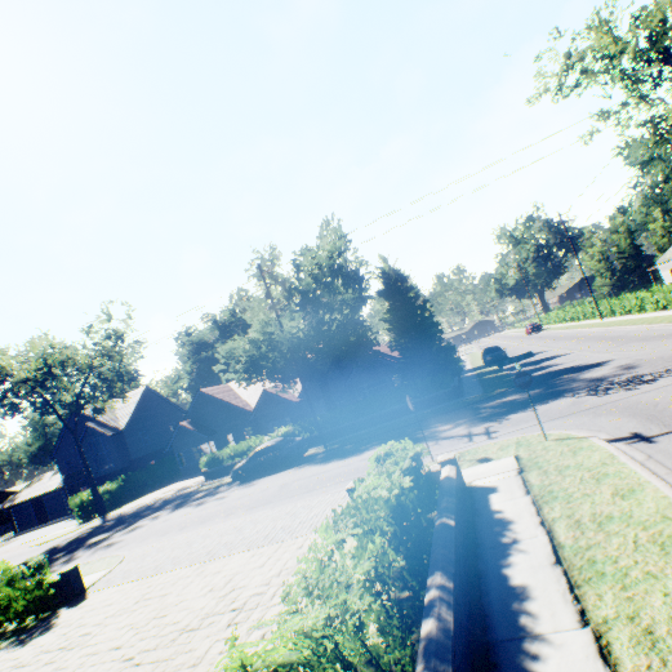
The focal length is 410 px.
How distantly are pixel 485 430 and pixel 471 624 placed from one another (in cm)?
1086

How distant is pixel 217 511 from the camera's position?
60.7 feet

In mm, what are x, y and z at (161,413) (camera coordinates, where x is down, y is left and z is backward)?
(9808, 21535, -50989)

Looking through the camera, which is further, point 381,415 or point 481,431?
point 381,415

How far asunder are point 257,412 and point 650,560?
3597cm

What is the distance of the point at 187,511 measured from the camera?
21345mm

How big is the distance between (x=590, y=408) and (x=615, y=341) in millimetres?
15270

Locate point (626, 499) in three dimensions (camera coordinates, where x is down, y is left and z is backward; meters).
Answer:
(2.78, -4.88, -6.70)

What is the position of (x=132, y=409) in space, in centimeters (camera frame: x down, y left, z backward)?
(854, 2306, -4674)

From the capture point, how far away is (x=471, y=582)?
19.7 feet

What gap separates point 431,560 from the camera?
5.71 metres

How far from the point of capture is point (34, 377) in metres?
34.4

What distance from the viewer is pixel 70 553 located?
21.7m

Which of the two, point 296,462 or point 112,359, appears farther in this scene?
point 112,359

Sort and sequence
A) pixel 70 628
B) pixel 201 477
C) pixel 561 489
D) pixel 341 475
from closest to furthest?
pixel 561 489 → pixel 70 628 → pixel 341 475 → pixel 201 477

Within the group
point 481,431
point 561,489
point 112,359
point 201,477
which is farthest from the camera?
point 112,359

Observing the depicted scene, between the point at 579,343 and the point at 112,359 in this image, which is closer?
the point at 579,343

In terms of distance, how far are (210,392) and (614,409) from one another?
1432 inches

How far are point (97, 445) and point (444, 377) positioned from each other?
47343 millimetres

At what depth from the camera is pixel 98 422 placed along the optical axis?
45.0 meters

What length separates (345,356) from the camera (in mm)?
27110

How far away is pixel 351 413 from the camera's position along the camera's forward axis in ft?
90.1

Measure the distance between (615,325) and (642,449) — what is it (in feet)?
93.6
